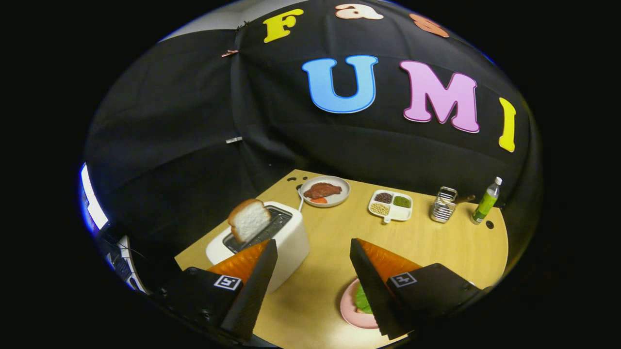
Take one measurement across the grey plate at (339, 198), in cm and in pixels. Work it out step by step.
Physical span ≈ 20.8 cm
Opposite edges: (298, 191), (350, 191)
Apparent span = 350 - 298 = 52 px
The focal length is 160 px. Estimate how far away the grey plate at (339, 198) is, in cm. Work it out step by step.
Depth = focal length · physical span / apparent span = 160 · 20.8 / 52 = 64.0 cm
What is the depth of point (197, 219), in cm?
67.4
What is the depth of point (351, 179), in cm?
77.1
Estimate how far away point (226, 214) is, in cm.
83.5
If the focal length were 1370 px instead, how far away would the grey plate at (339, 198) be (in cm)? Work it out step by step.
Depth = focal length · physical span / apparent span = 1370 · 20.8 / 52 = 548.0 cm
